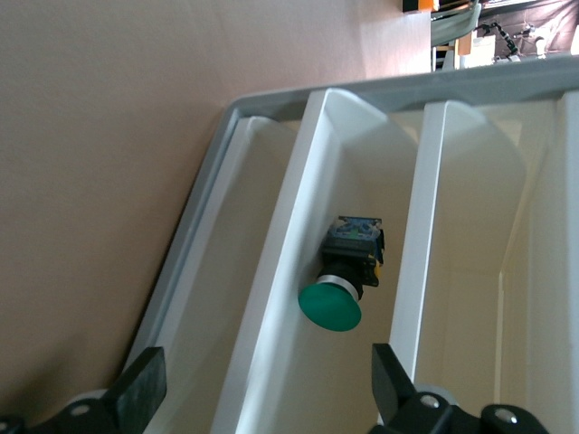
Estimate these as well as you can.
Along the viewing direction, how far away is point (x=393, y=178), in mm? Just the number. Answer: 267
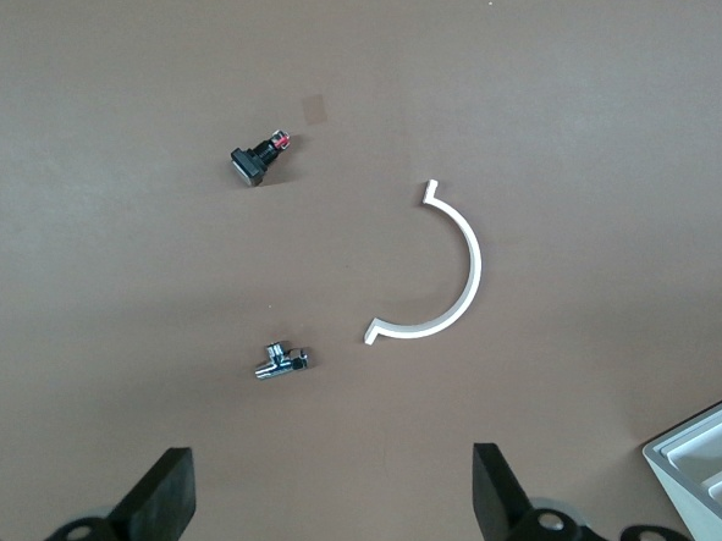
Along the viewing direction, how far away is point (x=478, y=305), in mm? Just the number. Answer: 542
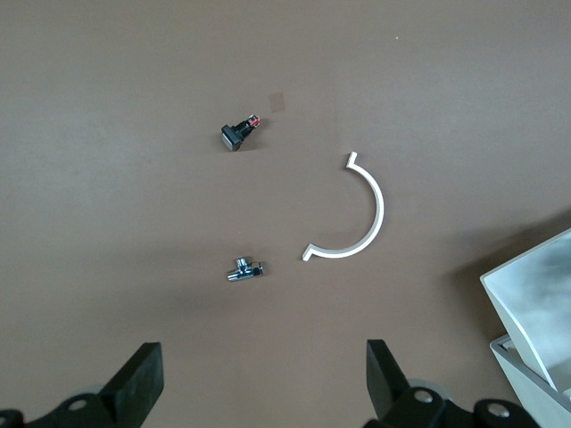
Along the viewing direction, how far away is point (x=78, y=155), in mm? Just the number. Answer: 581
